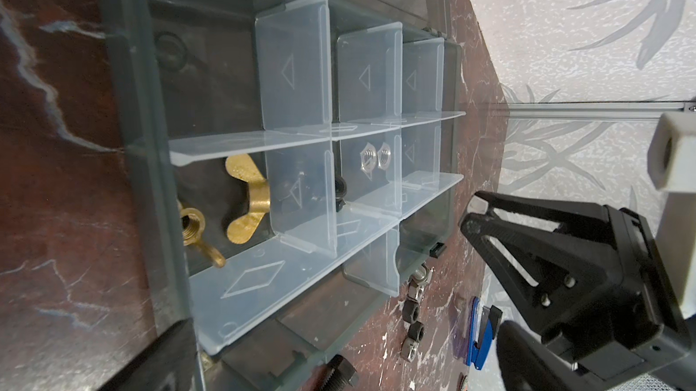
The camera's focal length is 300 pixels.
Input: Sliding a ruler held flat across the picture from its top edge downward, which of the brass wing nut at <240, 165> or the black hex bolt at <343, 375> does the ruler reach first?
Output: The brass wing nut
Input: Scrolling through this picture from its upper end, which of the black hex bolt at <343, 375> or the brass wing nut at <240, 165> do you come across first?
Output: The brass wing nut
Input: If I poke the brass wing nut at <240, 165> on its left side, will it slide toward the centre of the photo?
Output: Yes
